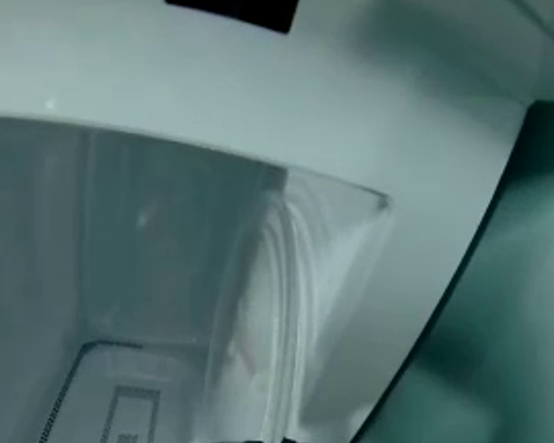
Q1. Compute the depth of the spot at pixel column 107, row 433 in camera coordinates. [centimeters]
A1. 24.1 centimeters.

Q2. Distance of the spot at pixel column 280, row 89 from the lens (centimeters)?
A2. 7.8 centimeters.

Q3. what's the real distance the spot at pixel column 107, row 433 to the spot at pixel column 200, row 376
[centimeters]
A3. 12.9 centimeters.

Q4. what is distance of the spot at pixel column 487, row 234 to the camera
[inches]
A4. 3.9 inches.

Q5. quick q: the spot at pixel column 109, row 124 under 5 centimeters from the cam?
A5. No.

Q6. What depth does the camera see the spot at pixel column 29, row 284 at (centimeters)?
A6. 22.7 centimeters.

